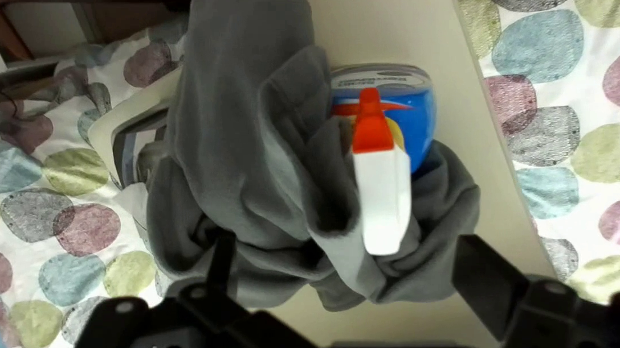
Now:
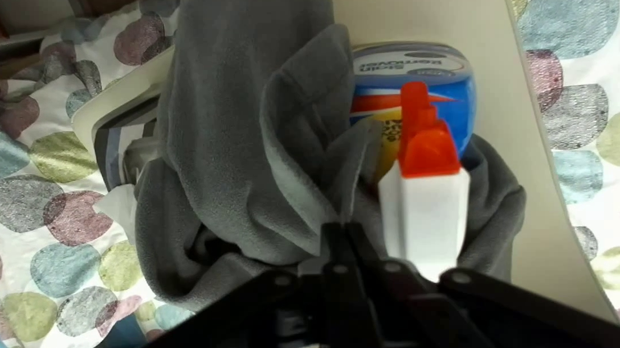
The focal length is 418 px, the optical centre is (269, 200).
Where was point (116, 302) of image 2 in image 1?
hidden
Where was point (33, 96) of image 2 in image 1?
[47, 115]
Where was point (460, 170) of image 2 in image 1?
[395, 148]
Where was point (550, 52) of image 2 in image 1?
[524, 76]
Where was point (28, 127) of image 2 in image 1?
[42, 143]
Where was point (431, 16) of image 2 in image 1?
[401, 42]
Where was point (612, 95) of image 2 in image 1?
[583, 116]
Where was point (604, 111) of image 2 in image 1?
[576, 130]
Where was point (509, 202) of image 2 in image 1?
[464, 197]
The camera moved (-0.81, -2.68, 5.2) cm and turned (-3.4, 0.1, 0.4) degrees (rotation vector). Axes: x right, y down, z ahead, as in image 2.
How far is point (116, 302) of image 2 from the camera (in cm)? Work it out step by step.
Same point in image 1: hidden, so can't triangulate
Estimated depth ≈ 101.9 cm
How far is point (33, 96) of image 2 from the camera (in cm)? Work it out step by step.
Same point in image 1: (47, 115)
Lens distortion: small
With the camera's turn undone = (47, 115) rotated by (3.4, -0.1, -0.4) degrees = (42, 90)
Disparity in x = 42 - 33 = 9 px, too small to triangulate
Estimated depth ≈ 94.8 cm
